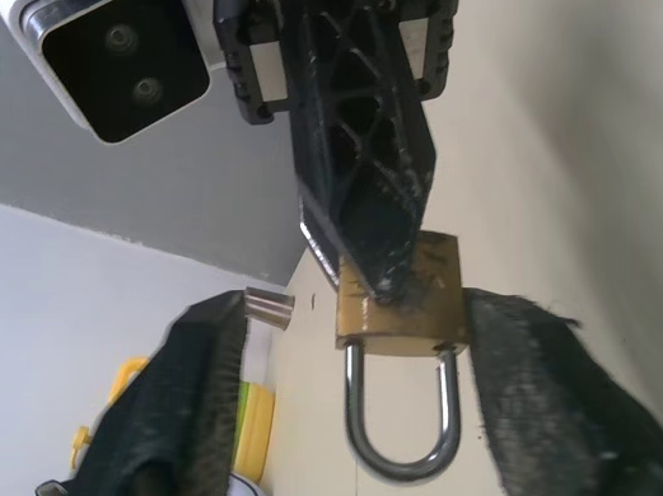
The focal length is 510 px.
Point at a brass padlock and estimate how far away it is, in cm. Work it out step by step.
Position in the image: (424, 323)
Endpoints: (346, 364), (457, 352)
Size in pixels = √((457 - 346)² + (364 - 352)²) = 112 px
Real size ≈ 2.2 cm
Distance from the camera = focal length × real size / size in pixels = 510 × 2.2 / 112 = 10.0 cm
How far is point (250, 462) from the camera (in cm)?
61.7
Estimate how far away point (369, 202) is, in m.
0.090
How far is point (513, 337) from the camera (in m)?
0.078
